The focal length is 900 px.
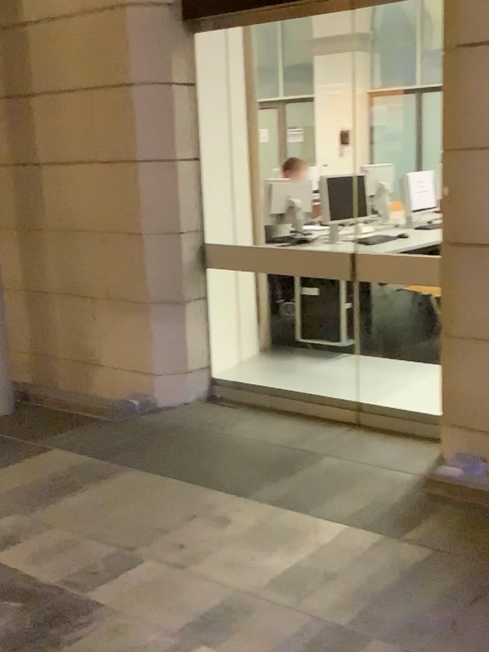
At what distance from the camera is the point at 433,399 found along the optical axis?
14.6ft

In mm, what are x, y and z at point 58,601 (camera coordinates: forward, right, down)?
(2857, -590, 874)

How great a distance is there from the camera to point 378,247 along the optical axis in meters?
4.28

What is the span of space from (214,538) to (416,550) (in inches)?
28.4

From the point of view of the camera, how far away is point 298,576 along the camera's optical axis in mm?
2937

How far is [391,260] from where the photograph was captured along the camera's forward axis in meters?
4.24

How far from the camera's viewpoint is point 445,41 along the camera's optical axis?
356 cm

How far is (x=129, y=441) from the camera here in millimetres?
4393

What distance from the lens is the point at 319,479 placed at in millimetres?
3779

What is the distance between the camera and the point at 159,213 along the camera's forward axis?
483 centimetres

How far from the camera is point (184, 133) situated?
4768mm

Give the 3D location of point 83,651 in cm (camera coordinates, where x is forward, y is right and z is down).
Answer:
(256, -46, 93)

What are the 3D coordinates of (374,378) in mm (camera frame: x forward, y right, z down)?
(4796, 697, 280)
